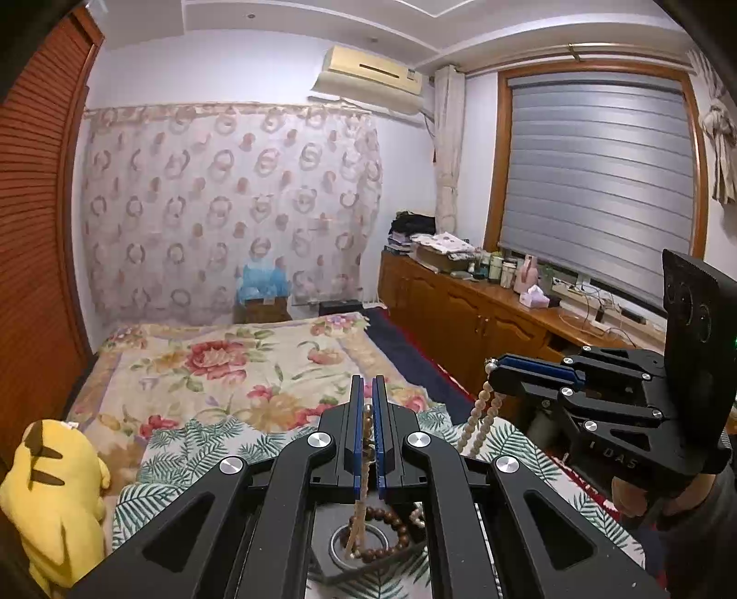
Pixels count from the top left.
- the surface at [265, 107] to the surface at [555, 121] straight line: 199 centimeters.
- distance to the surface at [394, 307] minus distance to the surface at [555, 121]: 105 centimeters.
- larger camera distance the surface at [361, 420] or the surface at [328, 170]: The surface at [328, 170].
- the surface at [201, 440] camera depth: 60 centimeters.
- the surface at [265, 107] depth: 149 centimeters.
